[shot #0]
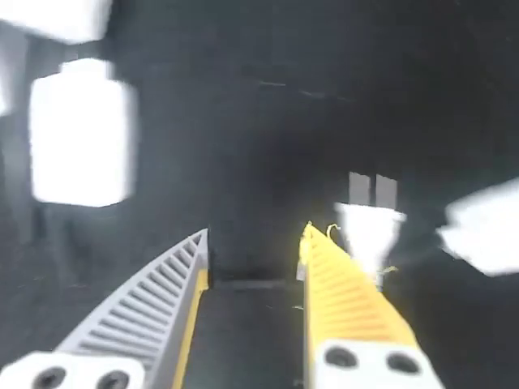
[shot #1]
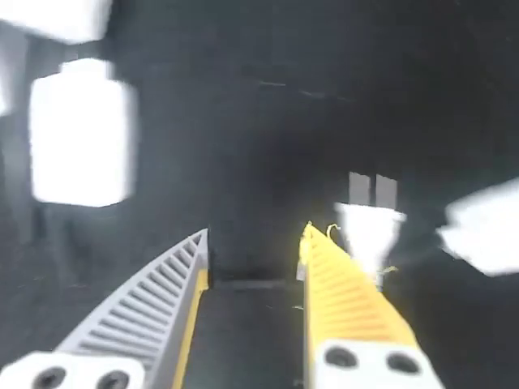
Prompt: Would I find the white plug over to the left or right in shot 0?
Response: Right

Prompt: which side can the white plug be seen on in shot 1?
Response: Right

